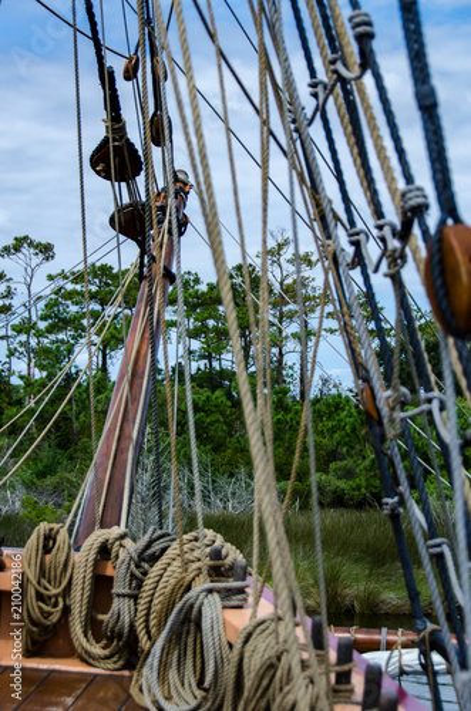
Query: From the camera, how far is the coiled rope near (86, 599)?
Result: roughly 343 cm
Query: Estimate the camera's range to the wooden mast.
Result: roughly 456 cm
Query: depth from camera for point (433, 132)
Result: roughly 240 cm
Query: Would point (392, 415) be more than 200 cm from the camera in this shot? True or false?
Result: true
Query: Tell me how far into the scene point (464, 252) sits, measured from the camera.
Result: roughly 231 cm
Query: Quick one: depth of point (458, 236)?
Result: roughly 232 cm
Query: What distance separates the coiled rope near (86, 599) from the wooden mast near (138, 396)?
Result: roughly 137 cm
